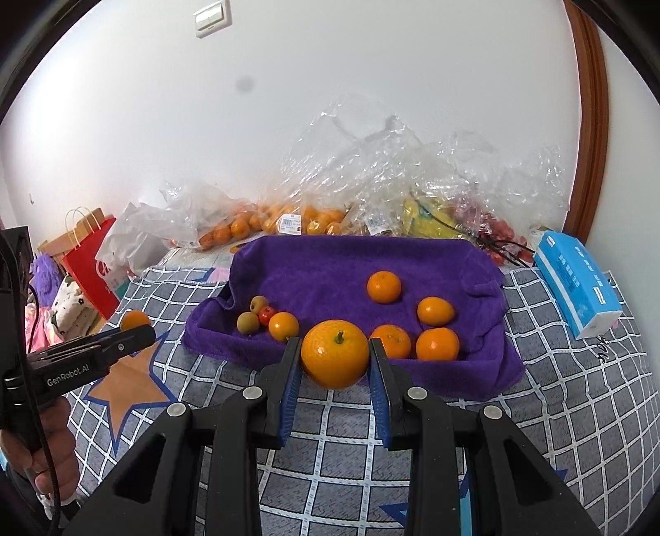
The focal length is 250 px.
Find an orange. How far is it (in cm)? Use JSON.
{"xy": [335, 349], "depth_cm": 9.9}
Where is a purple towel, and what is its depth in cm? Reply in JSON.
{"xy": [314, 278], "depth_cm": 36.0}
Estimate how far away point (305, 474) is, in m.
0.167
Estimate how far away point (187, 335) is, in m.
0.279
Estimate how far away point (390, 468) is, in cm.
16.4
